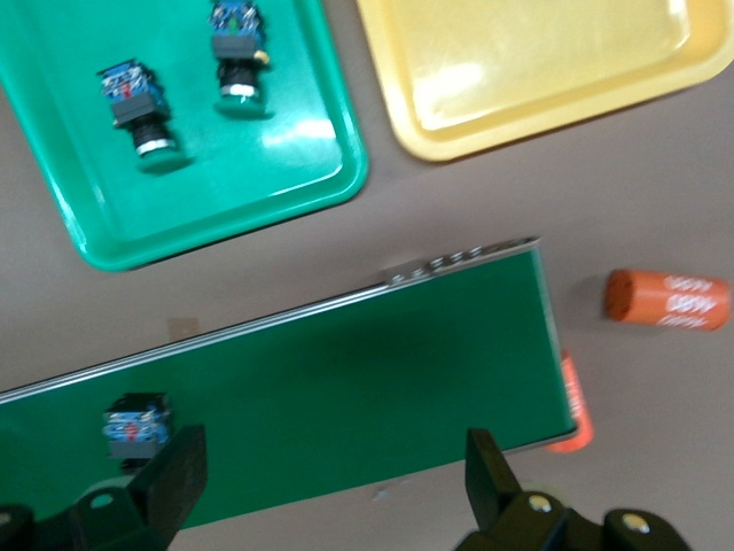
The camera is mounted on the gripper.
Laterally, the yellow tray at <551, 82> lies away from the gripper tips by 15.7 cm right.
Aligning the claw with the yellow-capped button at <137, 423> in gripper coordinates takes 16.1 cm left and 6.7 cm down.
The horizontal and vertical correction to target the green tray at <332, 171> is 1.9 cm left and 12.3 cm up.
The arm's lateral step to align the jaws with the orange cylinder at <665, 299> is 24.6 cm right.
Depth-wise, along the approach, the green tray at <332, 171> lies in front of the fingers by 22.1 cm.
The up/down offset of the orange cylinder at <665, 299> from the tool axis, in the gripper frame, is 2.1 cm up.
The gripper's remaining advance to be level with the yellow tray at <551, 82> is 20.9 cm.
